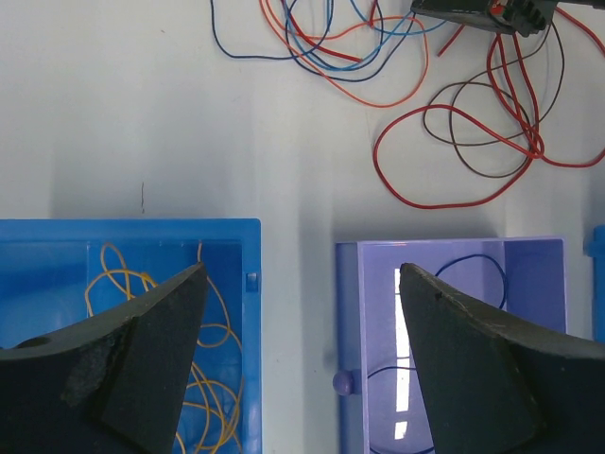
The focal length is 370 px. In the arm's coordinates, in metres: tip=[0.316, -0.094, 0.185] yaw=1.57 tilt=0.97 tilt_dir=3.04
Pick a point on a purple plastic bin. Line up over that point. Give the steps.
Purple plastic bin: pixel (383, 416)
Going straight down, the gripper lands at: (276, 266)
Offset right in the image ≈ 0.095 m
Offset up in the image ≈ -0.134 m
Image right, in the arm's axes = (cos(yaw), sin(yaw)) = (cos(1.57), sin(1.57)) = (0.001, 1.000)
Image up, in the arm's axes = (-sin(yaw), cos(yaw)) = (-1.000, 0.001)
Move = offset right × image right + offset up × image up = 0.095 × (0.001, 1.000) + (-0.134) × (-1.000, 0.001) = (0.134, 0.095) m
New position = tip + move = (0.316, -0.094) + (0.134, 0.095) = (0.450, 0.001) m
Length of the move = √(0.134² + 0.095²) = 0.164 m
Lined up already (within 0.02 m)? 0.164 ≥ 0.02, so no
